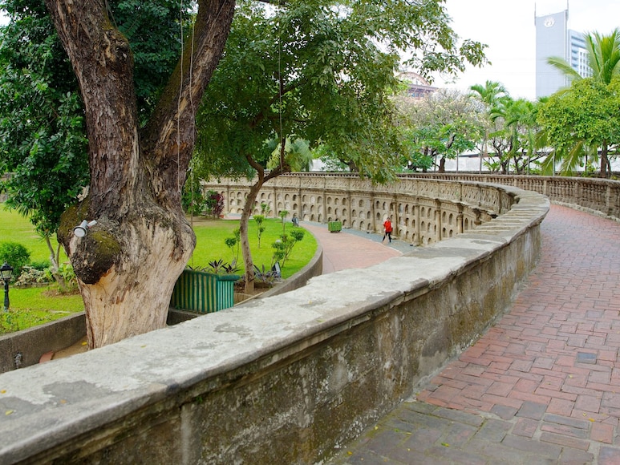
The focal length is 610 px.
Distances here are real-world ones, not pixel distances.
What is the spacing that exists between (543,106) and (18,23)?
2262 cm

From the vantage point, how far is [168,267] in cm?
866

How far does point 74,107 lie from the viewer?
9.08 meters

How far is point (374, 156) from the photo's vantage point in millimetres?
12827

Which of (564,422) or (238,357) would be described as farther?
(564,422)

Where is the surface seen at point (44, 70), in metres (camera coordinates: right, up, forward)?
(-3.96, 2.41, 9.14)

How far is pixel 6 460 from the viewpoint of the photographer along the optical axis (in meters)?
1.56

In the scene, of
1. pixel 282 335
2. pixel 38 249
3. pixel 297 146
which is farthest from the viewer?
pixel 297 146

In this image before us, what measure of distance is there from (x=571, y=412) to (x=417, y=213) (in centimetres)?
2435

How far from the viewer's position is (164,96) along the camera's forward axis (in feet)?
29.6

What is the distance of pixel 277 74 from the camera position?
13278mm

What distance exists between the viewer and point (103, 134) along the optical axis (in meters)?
8.04

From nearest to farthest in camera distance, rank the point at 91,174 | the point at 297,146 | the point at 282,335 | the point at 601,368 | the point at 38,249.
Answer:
the point at 282,335 → the point at 601,368 → the point at 91,174 → the point at 38,249 → the point at 297,146

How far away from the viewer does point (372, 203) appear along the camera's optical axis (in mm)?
32547

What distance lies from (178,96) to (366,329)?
6417mm

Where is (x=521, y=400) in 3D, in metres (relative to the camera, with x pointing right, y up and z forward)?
(1.33, -1.05, 3.85)

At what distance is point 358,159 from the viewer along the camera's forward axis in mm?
12567

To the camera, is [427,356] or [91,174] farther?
[91,174]

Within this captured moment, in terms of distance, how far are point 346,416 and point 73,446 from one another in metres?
1.65

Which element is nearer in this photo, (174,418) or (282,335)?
(174,418)

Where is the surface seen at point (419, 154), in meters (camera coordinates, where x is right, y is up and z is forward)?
(7.01, 5.03, 39.50)

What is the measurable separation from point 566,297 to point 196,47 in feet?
19.5

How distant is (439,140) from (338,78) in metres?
27.2
